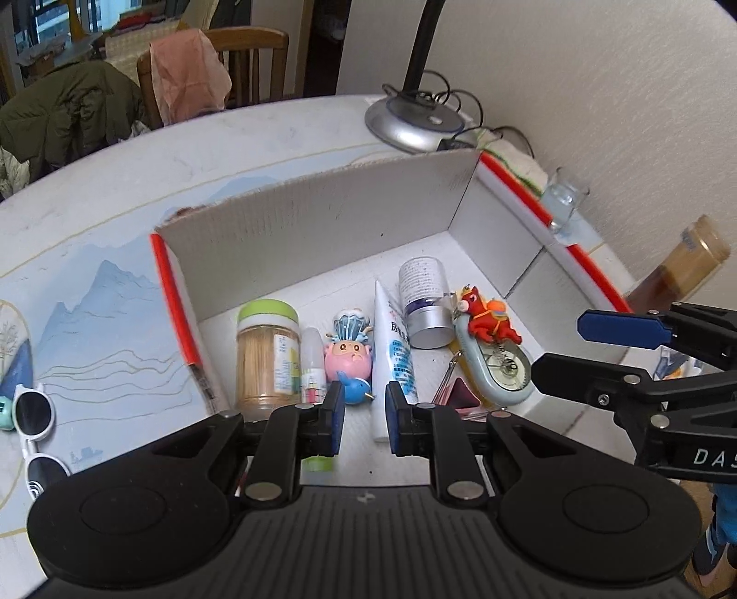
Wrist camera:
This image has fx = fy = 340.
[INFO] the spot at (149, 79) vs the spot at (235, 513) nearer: The spot at (235, 513).
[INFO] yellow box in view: No.
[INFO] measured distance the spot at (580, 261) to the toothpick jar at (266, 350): 24.7 centimetres.
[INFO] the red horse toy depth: 24.0 centimetres.
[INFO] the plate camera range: Not in the image.
